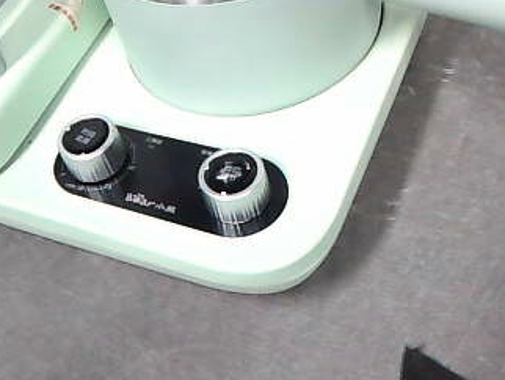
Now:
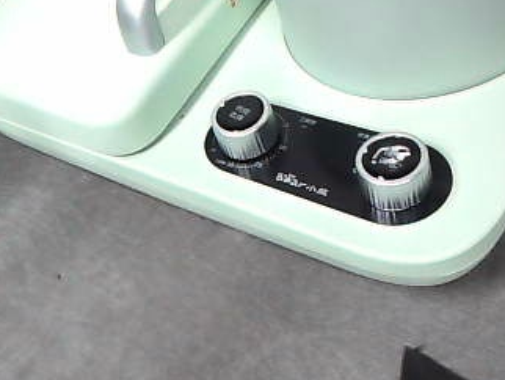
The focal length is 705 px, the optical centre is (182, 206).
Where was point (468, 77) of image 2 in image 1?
[297, 93]
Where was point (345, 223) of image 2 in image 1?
[195, 239]
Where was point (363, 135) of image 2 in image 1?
[205, 152]
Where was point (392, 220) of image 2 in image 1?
[237, 232]
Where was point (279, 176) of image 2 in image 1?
[129, 197]
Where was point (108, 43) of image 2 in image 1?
out of view
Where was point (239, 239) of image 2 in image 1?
[96, 262]
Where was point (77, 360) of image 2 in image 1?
out of view
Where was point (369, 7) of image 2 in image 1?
[200, 29]
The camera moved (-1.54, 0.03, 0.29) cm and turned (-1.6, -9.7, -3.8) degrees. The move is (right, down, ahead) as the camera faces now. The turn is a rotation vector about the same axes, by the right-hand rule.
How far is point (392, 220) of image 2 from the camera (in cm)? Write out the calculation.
Same point in image 1: (237, 232)
Lens distortion: small
Corrected for the turn = (237, 232) rotated by (1.6, 9.7, 3.8) degrees = (358, 220)
Shift in x = 358 - 392 = -34 px
Pixels from centre = 358 - 182 = 176 px
Depth = (focal length * move right - pixels from centre * move ahead) / shift = (705 * (-1.54) - 176 * 0.29) / (-34) = (-1085.7 - 51.04) / (-34) = -1136.74 / (-34) = 33.4 cm
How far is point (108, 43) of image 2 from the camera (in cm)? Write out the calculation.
Same point in image 1: out of view, so can't triangulate
Depth by eye: about 42.3 cm
